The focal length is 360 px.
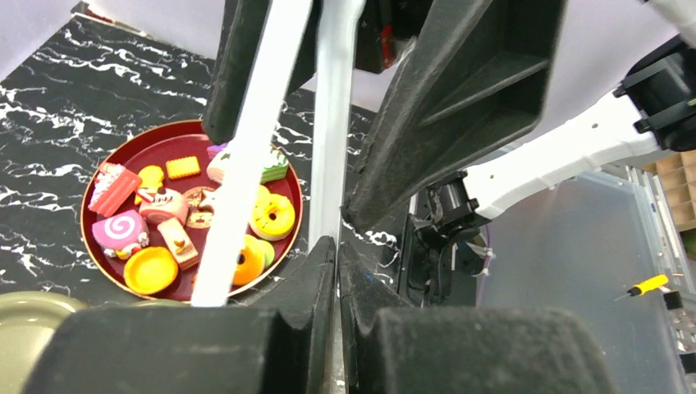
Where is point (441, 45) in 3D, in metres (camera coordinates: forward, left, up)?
(0.092, -0.026, 0.040)

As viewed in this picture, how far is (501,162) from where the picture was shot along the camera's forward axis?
451 mm

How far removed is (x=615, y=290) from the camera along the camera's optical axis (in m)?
0.637

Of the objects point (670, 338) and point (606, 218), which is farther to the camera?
point (606, 218)

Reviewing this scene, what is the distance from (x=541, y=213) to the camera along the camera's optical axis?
687mm

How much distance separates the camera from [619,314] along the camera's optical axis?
0.612 m

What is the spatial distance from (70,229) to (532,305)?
27.95 inches

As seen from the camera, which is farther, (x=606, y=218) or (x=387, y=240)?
(x=606, y=218)

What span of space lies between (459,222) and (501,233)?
203mm

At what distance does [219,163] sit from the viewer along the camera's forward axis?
20.74 inches

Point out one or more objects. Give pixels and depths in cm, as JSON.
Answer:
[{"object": "dark-red plate", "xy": [185, 283], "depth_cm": 47.4}]

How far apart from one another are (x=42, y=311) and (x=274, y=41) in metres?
0.228

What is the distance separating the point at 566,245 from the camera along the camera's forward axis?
0.662 meters

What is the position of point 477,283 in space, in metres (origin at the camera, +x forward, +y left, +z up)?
(0.579, -0.222, -0.136)

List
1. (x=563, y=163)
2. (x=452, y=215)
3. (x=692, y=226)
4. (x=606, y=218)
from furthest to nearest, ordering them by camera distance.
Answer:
(x=692, y=226) → (x=606, y=218) → (x=452, y=215) → (x=563, y=163)

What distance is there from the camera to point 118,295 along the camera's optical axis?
0.456 m

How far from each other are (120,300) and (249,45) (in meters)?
0.435

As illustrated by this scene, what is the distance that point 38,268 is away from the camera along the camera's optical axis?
0.452 metres
